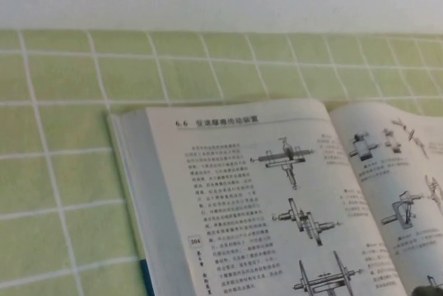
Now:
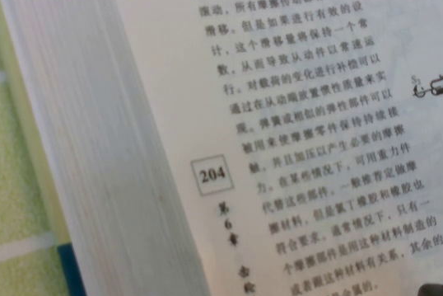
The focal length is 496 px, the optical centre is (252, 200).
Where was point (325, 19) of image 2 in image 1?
[240, 190]
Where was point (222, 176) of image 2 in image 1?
[199, 242]
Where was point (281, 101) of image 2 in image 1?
[222, 218]
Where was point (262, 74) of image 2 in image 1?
[215, 208]
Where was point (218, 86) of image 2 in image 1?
[199, 211]
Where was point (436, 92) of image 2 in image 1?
[280, 219]
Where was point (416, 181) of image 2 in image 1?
[272, 250]
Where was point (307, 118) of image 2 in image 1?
[231, 224]
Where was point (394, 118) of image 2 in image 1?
[265, 227]
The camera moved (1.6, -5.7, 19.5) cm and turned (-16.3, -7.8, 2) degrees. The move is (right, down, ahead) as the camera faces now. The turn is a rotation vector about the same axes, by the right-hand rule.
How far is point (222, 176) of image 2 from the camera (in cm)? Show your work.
In image 1: (199, 242)
Lens distortion: small
Without the rotation = (199, 242) rotated by (16.3, 7.8, -2) degrees = (266, 100)
Shift in y = 100 - 176 = -76 px
Pixels from centre = 100 - 200 = -100 px
Depth = (focal length × move down - pixels from centre × move ahead) / shift = (496 × (-5.7) - (-100) × 19.5) / (-76) = (-2827.2 - (-1950)) / (-76) = -877.2 / (-76) = 11.5 cm
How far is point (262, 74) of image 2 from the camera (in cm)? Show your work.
In image 1: (215, 208)
Lens distortion: small
Without the rotation = (215, 208) rotated by (16.3, 7.8, -2) degrees = (281, 64)
Shift in x = 281 - 262 = 19 px
Pixels from centre = 281 - 252 = 29 px
Depth = (focal length × move right - pixels from centre × move ahead) / shift = (496 × 1.6 - 29 × 19.5) / 19 = (793.6 - 565.5) / 19 = 228.1 / 19 = 12.0 cm
